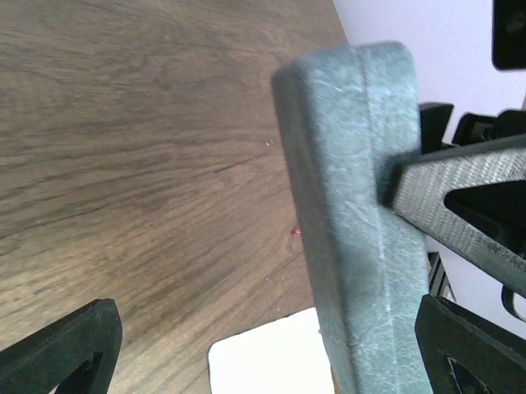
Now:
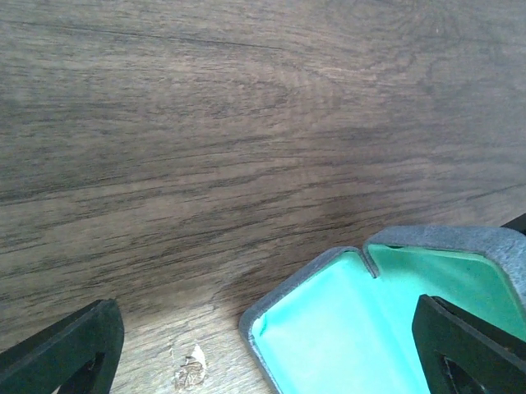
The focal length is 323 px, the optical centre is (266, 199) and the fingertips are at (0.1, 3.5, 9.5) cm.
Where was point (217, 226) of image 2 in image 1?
out of view
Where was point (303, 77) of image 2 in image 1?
[21, 78]
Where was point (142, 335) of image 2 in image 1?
out of view
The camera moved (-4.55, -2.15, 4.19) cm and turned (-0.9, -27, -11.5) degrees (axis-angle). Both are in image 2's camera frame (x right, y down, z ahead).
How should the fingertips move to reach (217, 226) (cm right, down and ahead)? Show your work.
In image 1: out of view, so can't triangulate
Estimated depth ≈ 14.4 cm
Right of the camera = (x - centre x) · depth / focal length = (217 - 266) · 14.4 / 323 = -2.2 cm
Down from the camera = (y - centre y) · depth / focal length = (226 - 199) · 14.4 / 323 = 1.2 cm
Offset = (right, down, depth) - fingertips = (-2.2, 1.2, 14.4) - (0.1, 3.5, 9.5) = (-2.3, -2.3, 4.9) cm
Between the fingers? no
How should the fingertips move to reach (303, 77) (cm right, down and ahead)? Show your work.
In image 1: (21, 78)
Lens distortion: small
Without the rotation = (21, 78) rotated by (0.9, 27, 11.5) degrees = (229, 70)
Disparity in x = 229 - 303 = -74 px
Pixels from centre = 229 - 266 = -37 px
Depth = (focal length · move right - pixels from centre · move ahead) / disparity = (323 · (-4.55) - (-37) · 4.19) / (-74) = (-1469.65 - (-155.03)) / (-74) = -1314.62 / (-74) = 17.8 cm
Right of the camera = (x - centre x) · depth / focal length = (303 - 266) · 17.8 / 323 = 2.0 cm
Down from the camera = (y - centre y) · depth / focal length = (77 - 199) · 17.8 / 323 = -6.7 cm
Offset = (right, down, depth) - fingertips = (2.0, -6.7, 17.8) - (0.1, 3.5, 9.5) = (1.9, -10.2, 8.3) cm
Between the fingers? no
